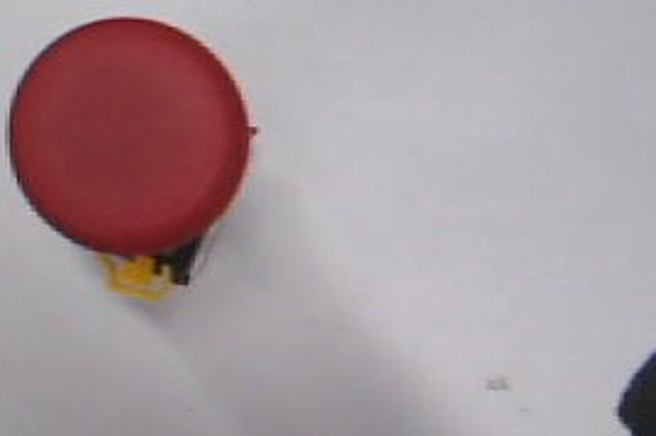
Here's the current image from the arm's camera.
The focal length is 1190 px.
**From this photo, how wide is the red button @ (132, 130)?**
0.037 m.

